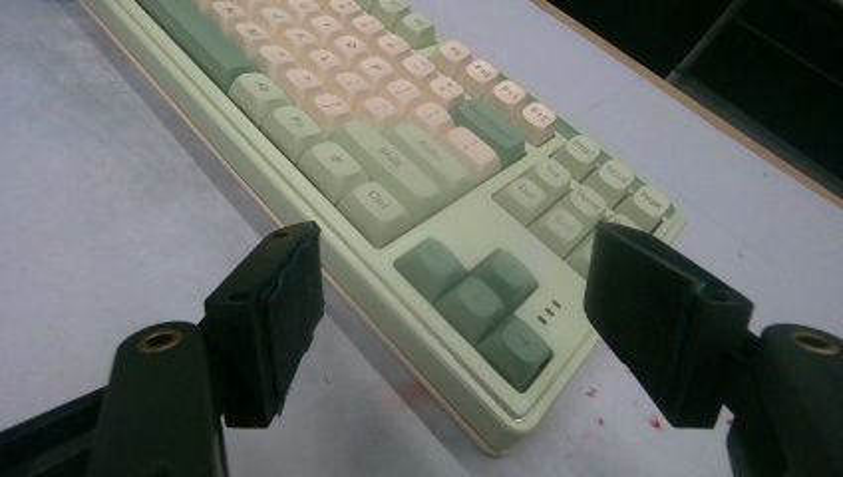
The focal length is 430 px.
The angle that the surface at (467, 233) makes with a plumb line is 85 deg.
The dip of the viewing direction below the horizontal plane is 47 deg.
